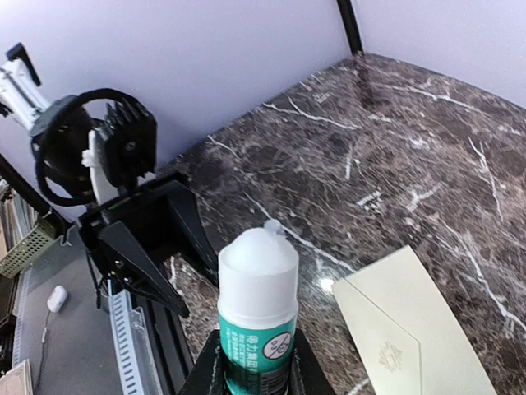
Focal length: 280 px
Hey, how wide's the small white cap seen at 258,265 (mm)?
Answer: 20 millimetres
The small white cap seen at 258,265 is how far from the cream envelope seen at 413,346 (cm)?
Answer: 26.4 centimetres
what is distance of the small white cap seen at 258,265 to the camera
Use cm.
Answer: 6.7 centimetres
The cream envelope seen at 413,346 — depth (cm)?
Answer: 22.9 centimetres
